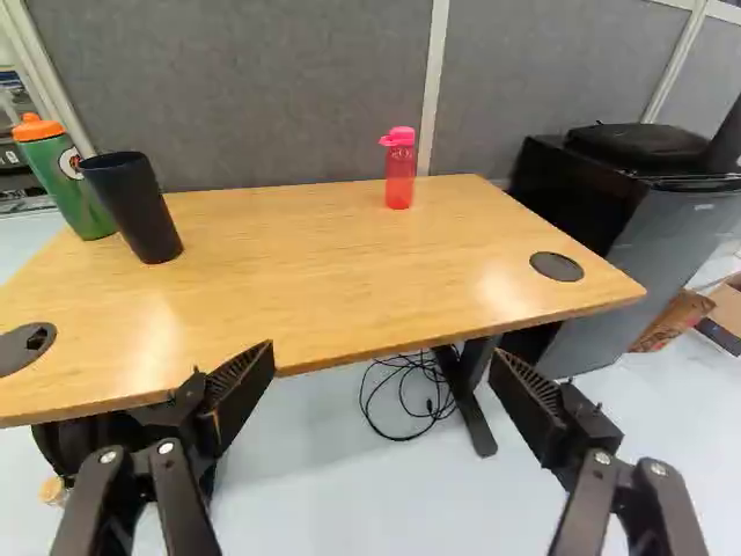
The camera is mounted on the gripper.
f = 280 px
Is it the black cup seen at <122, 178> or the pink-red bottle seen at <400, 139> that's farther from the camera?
The pink-red bottle.

